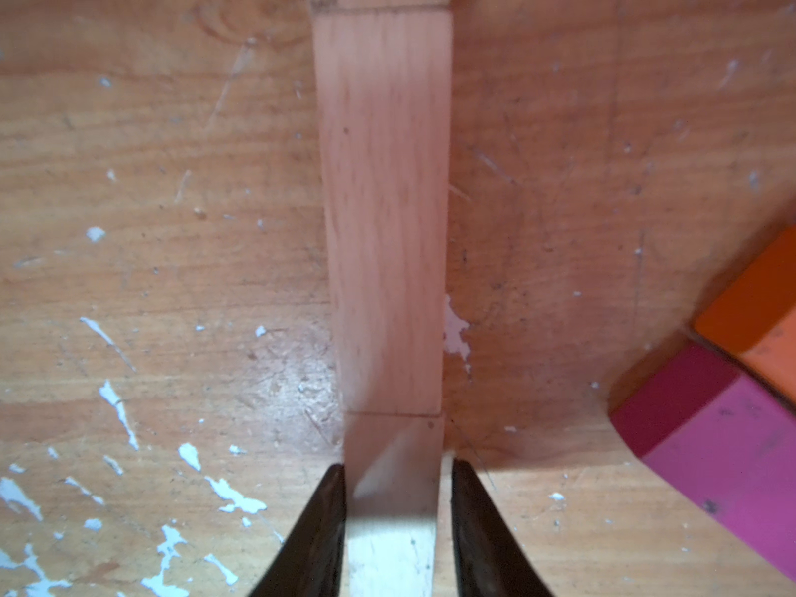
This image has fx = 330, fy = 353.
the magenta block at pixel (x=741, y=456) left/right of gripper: right
